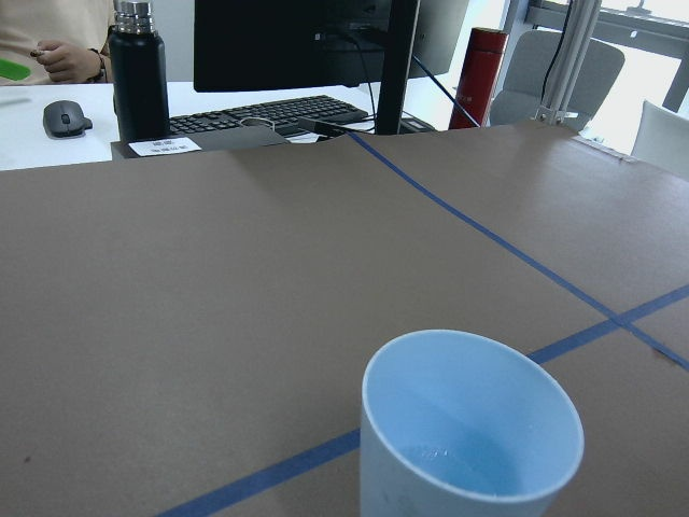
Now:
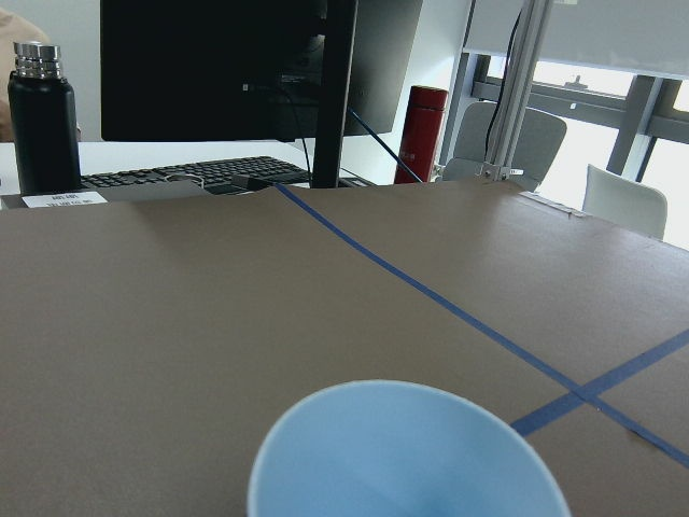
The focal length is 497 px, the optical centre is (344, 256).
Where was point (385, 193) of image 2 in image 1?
[446, 139]
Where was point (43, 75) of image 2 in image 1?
[139, 30]
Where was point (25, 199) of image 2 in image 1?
[132, 146]
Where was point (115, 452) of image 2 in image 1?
[275, 350]
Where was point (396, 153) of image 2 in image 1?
[453, 95]
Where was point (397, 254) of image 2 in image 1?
[461, 200]
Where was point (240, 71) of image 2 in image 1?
[313, 22]
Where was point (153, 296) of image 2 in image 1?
[269, 235]
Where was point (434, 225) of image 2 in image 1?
[492, 171]
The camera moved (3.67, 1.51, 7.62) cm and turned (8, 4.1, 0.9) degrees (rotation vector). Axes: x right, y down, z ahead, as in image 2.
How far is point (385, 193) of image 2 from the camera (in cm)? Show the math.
In image 1: (446, 139)
Lens distortion: small
Without the rotation = (446, 139) rotated by (-8, -4.1, -0.9) degrees = (406, 210)
Disparity in x = 406 − 385 = 21 px
Pixels from centre = 406 − 344 = 62 px
Depth = (focal length × move right − pixels from centre × move ahead) ÷ disparity = (497 × 3.67 − 62 × 7.62) ÷ 21 = (1823.99 − 472.44) ÷ 21 = 1351.55 ÷ 21 = 64.4 cm
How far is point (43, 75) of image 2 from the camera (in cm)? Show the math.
In image 1: (139, 30)
Lens distortion: small
Without the rotation = (139, 30) rotated by (-8, -4.1, -0.9) degrees = (105, 107)
Disparity in x = 105 − 43 = 62 px
Pixels from centre = 105 − 344 = -239 px
Depth = (focal length × move right − pixels from centre × move ahead) ÷ disparity = (497 × 3.67 − (-239) × 7.62) ÷ 62 = (1823.99 − (-1821.18)) ÷ 62 = 3645.17 ÷ 62 = 58.8 cm
